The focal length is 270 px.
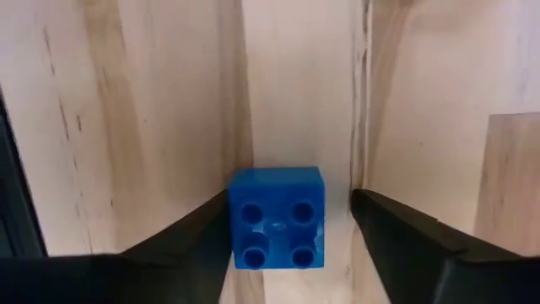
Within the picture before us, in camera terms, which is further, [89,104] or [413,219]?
[89,104]

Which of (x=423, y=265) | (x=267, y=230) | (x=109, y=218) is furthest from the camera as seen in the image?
(x=109, y=218)

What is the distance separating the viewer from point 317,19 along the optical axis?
0.092 metres

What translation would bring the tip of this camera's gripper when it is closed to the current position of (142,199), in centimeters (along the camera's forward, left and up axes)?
(0.1, 6.4, 0.0)

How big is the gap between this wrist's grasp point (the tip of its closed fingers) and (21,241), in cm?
12.1

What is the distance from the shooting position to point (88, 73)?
99 mm

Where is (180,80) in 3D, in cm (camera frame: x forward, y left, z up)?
(9.8, 3.4, 2.6)

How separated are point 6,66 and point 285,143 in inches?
4.16

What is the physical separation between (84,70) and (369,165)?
4.34 inches

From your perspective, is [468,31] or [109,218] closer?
[468,31]

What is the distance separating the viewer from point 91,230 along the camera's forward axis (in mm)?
115

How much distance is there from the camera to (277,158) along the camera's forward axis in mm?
104

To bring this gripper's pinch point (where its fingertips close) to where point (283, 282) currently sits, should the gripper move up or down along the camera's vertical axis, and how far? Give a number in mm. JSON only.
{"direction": "down", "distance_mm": 37}

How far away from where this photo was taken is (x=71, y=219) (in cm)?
11.4

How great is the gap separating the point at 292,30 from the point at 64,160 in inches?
3.97

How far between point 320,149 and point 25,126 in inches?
4.46

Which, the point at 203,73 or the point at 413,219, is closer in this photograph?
the point at 413,219

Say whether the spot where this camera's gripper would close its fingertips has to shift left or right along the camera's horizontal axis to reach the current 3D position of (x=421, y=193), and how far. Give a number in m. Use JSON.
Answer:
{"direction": "right", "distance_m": 0.046}

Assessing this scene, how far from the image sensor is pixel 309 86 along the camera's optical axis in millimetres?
97

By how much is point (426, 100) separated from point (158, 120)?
98 mm

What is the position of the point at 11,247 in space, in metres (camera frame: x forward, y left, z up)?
(0.116, 0.113, -0.040)

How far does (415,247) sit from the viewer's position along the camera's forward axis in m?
0.070

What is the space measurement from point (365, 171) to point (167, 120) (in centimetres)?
7.7

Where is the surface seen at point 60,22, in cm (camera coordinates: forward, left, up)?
(9.5, 7.5, 4.6)

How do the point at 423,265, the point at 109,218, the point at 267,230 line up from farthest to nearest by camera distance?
the point at 109,218, the point at 267,230, the point at 423,265

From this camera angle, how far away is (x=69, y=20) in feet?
0.309

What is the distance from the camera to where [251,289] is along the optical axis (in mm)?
120
